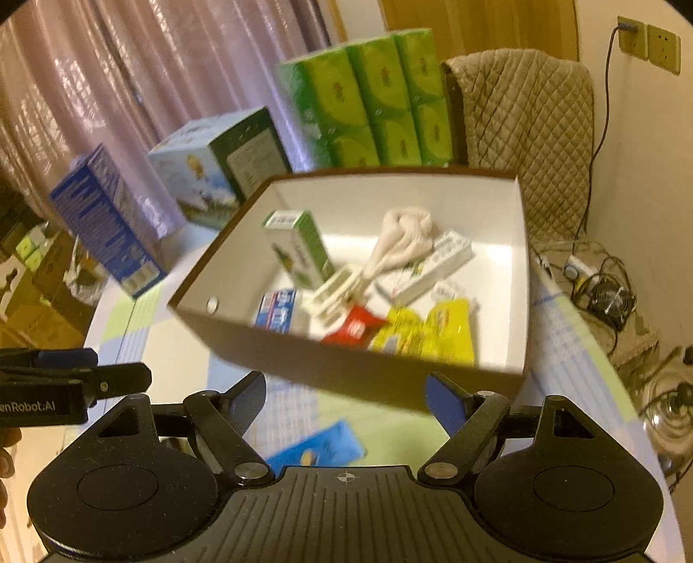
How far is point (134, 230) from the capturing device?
0.479 metres

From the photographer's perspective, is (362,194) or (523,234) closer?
(523,234)

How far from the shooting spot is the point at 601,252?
70.4cm

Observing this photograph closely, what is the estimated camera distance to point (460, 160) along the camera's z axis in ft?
1.982

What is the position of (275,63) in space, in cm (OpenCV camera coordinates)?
(-29.4, -98.8, 106.4)

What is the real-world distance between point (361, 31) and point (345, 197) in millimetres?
515

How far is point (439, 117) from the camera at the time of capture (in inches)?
19.27

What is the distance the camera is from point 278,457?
0.287m

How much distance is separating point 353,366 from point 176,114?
1.457 meters

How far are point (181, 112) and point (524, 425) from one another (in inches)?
62.22

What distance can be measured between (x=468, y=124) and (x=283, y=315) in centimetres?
51.1

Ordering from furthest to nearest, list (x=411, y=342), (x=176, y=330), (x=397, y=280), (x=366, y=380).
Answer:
1. (x=176, y=330)
2. (x=397, y=280)
3. (x=411, y=342)
4. (x=366, y=380)

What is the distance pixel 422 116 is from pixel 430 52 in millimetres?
119

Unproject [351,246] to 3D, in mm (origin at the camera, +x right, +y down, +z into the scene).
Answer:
(8, -79, 472)

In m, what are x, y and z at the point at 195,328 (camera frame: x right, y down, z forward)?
(-0.165, 0.031, 0.327)

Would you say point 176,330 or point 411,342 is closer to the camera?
point 411,342

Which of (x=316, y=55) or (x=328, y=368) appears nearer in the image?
(x=328, y=368)

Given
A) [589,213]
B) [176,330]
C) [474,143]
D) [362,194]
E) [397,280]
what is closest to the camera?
[397,280]

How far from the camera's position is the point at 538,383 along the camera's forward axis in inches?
10.81

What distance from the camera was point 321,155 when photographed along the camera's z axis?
46.9 centimetres

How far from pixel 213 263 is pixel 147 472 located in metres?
0.348

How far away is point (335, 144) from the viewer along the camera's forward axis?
1.446 feet

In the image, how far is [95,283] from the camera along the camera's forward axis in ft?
3.181
